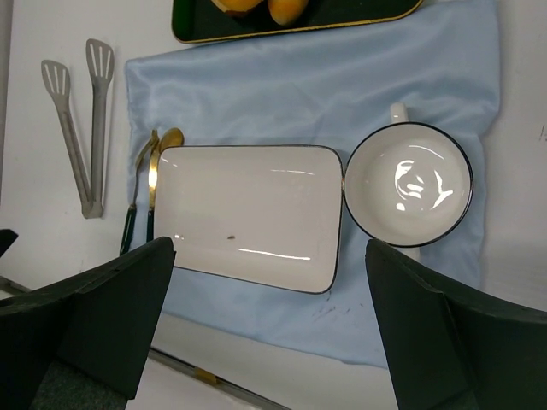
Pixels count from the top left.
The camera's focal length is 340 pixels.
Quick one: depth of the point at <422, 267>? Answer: About 0.11 meters.
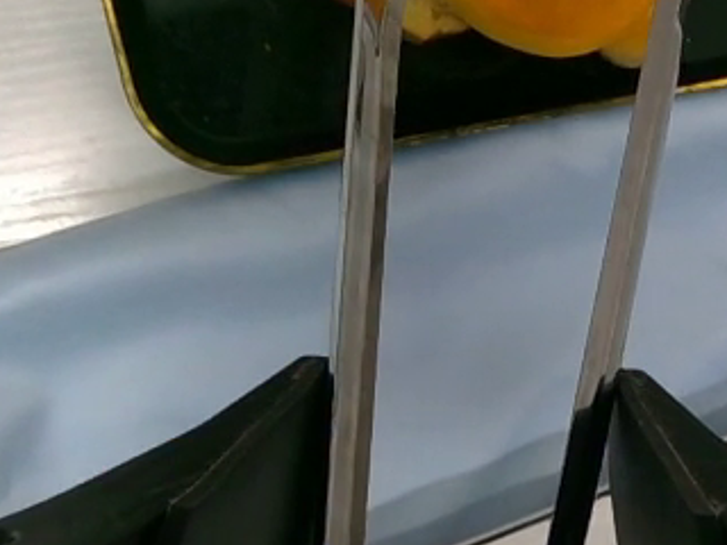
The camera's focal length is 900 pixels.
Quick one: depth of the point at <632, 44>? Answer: About 0.28 meters.
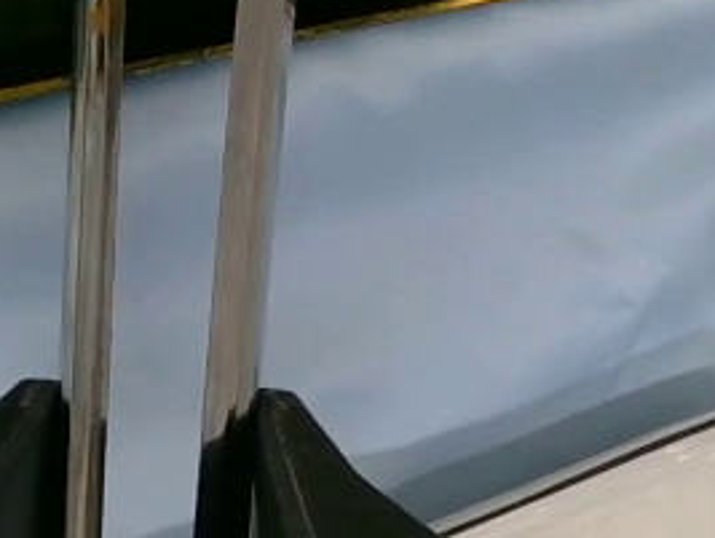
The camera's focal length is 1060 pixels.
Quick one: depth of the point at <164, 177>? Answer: About 0.24 meters.
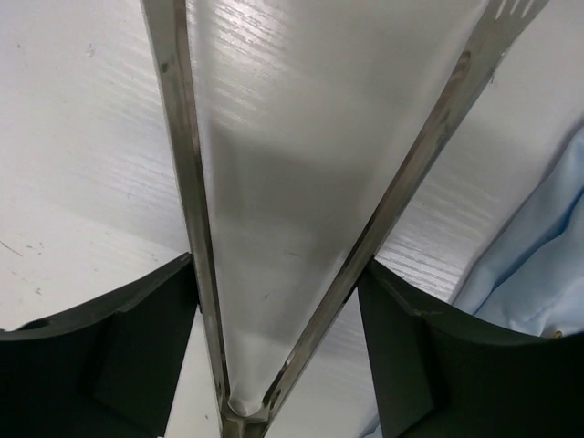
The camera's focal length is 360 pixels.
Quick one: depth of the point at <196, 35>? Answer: About 0.11 meters.
